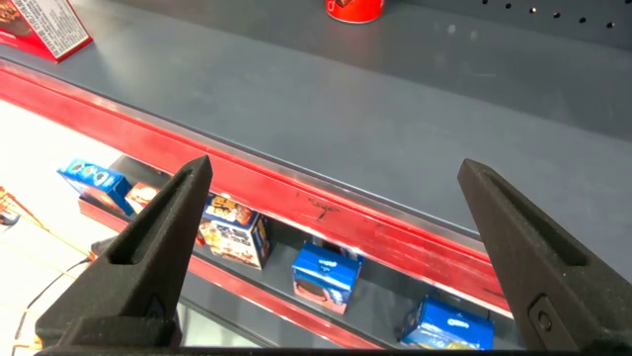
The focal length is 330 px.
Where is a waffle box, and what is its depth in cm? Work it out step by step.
Location: (102, 184)
Endpoints: (62, 167), (125, 195)
Size in the image = sqrt((125 - 62)^2 + (195 - 167)^2) = 69 px
Real size ≈ 14.2 cm
Distance from the camera = focal length * real size / size in the image = 330 * 14.2 / 69 = 67.9 cm
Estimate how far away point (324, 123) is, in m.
0.295
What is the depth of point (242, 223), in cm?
51.1
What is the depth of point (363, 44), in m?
0.366
